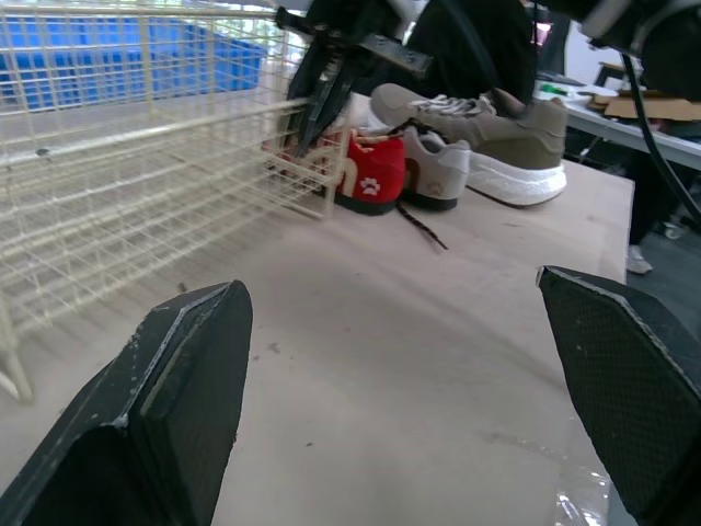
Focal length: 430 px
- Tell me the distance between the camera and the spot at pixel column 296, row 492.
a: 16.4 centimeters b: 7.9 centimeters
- a
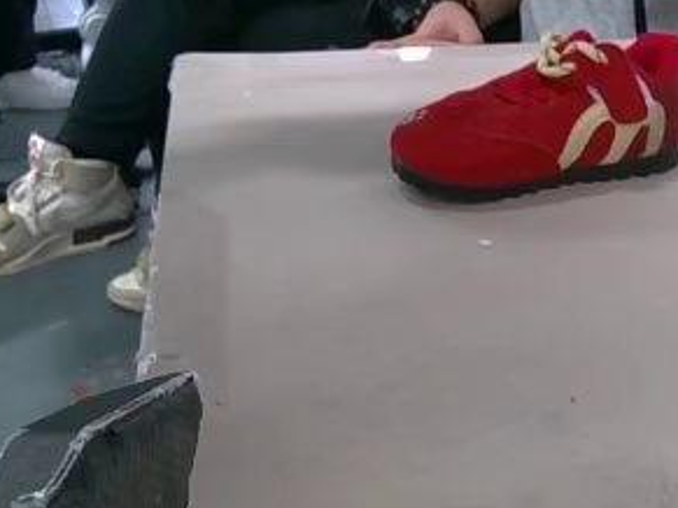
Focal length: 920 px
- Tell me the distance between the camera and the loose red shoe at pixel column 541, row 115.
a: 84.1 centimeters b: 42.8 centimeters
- b
